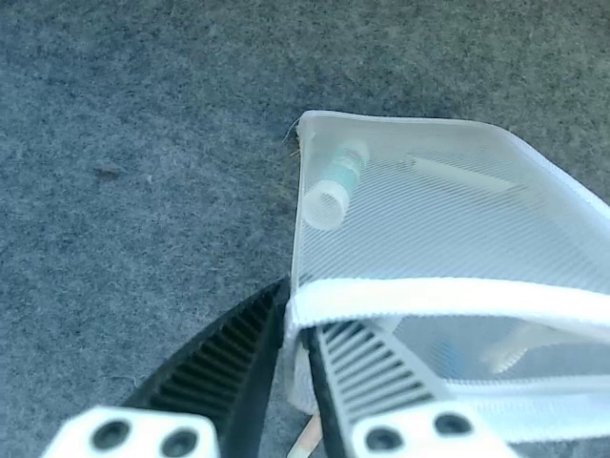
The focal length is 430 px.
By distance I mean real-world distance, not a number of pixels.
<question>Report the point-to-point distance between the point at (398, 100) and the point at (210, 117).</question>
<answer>approximately 0.132 m</answer>
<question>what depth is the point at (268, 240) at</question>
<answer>approximately 0.289 m</answer>
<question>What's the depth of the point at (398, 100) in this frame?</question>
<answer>approximately 0.299 m</answer>
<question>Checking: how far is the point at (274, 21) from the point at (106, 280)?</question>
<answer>approximately 0.213 m</answer>
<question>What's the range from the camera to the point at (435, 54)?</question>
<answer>approximately 0.303 m</answer>
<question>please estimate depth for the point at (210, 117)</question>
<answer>approximately 0.298 m</answer>
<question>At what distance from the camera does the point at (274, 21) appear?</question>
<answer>approximately 0.305 m</answer>
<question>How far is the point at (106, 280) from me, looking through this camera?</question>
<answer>approximately 0.285 m</answer>
